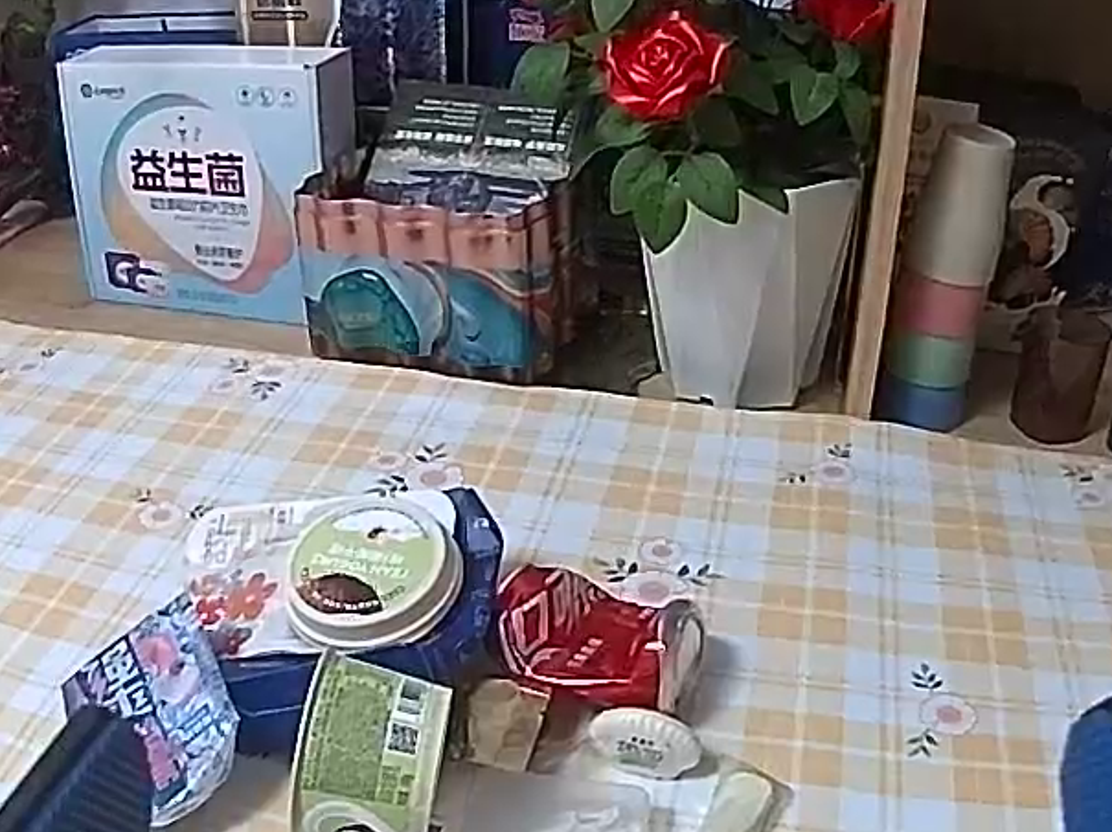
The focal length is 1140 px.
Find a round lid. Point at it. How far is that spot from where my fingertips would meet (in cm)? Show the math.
Where the fingertips would meet: at (623, 714), depth ≈ 12.9 cm
Round lid: at (381, 572), depth ≈ 52.4 cm
Ahead = object depth - fingertip depth = 52.4 - 12.9 = 39.5 cm
Right of the fingertips ≈ -11.1 cm
Down from the fingertips ≈ 4.4 cm
Straight-line distance = √(ahead² + right² + down²) = √(39.5² + (-11.1)² + 4.4²) = 41.3 cm
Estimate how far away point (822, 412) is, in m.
0.813
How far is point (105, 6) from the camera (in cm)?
117.9
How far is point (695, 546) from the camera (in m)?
0.673
